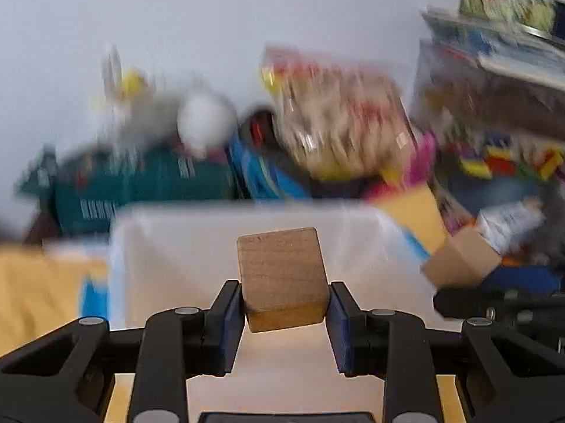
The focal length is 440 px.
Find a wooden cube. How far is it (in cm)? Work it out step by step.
Pixel: (282, 279)
Opposite edges: (275, 231), (291, 328)
Apparent size = sqrt((291 - 275)^2 + (328 - 231)^2) = 98 px
Actual size: about 3.4 cm
Depth = focal length * actual size / apparent size = 440 * 3.4 / 98 = 15.3 cm
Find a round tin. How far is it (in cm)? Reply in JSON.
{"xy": [537, 12], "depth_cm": 48.0}
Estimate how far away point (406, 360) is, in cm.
8.0
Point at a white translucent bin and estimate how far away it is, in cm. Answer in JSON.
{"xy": [168, 264], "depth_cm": 41.1}
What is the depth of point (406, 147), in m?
0.65
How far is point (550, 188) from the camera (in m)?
0.59
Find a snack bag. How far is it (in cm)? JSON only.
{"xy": [344, 117], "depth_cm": 65.0}
